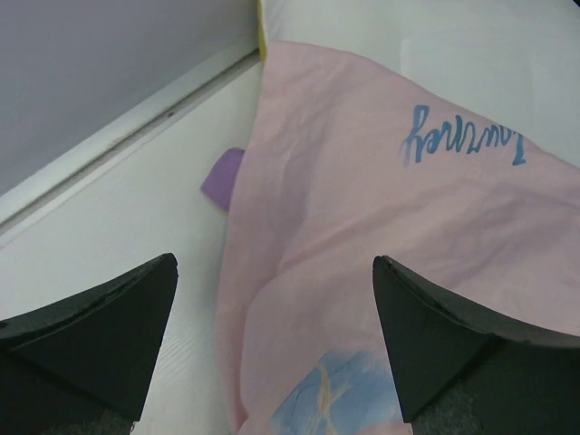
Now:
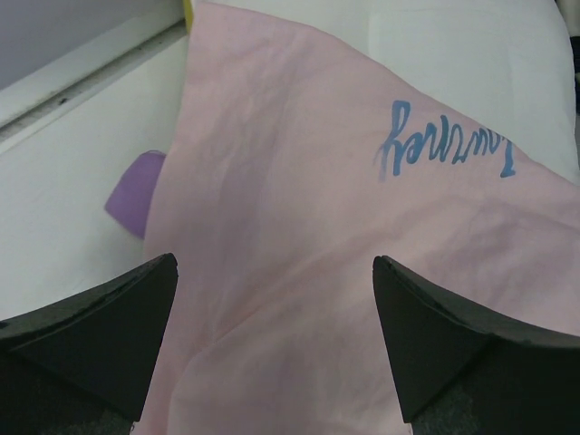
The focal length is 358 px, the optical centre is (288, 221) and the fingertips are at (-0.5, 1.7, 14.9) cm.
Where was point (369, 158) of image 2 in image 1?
[395, 149]
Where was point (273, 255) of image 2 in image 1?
[319, 220]
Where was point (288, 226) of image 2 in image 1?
[330, 200]
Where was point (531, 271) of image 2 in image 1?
[528, 236]
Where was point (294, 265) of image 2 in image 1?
[334, 228]
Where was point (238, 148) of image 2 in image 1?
[296, 143]
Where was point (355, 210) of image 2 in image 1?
[383, 189]
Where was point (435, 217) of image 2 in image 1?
[451, 196]
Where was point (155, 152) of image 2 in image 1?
[237, 148]
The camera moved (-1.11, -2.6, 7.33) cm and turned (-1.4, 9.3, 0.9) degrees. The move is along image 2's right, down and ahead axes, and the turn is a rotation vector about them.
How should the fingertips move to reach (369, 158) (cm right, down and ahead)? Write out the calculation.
Match in image 1: (395, 149)
Lens distortion: small
With the camera's turn undone = (395, 149) rotated by (1.4, -9.3, -0.9) degrees = (333, 141)
Parallax in x = 333 - 369 = -36 px
Pixels from centre = 333 - 288 = 45 px
Depth = (focal length * move right - pixels from centre * move ahead) / parallax = (358 * (-1.11) - 45 * 7.33) / (-36) = (-397.38 - 329.85) / (-36) = -727.23 / (-36) = 20.2 cm
Right of the camera = (x - centre x) * depth / focal length = (369 - 288) * 20.2 / 358 = 4.6 cm
Down from the camera = (y - centre y) * depth / focal length = (158 - 221) * 20.2 / 358 = -3.6 cm
Offset = (right, down, depth) - fingertips = (4.6, -3.6, 20.2) - (-0.5, 1.7, 14.9) = (5.1, -5.3, 5.3) cm
Between the fingers? no
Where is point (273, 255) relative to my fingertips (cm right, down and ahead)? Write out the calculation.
Match in image 1: (319, 220)
Lens distortion: small
With the camera's turn undone = (319, 220) rotated by (1.4, -9.3, -0.9) degrees = (261, 211)
Parallax in y = 211 - 255 = -44 px
Pixels from centre = 211 - 221 = -10 px
Depth = (focal length * move down - pixels from centre * move ahead) / parallax = (358 * (-2.6) - (-10) * 7.33) / (-44) = (-930.8 - (-73.3)) / (-44) = -857.5 / (-44) = 19.5 cm
Right of the camera = (x - centre x) * depth / focal length = (273 - 288) * 19.5 / 358 = -0.8 cm
Down from the camera = (y - centre y) * depth / focal length = (255 - 221) * 19.5 / 358 = 1.9 cm
Offset = (right, down, depth) - fingertips = (-0.8, 1.9, 19.5) - (-0.5, 1.7, 14.9) = (-0.3, 0.2, 4.6) cm
Between the fingers? no
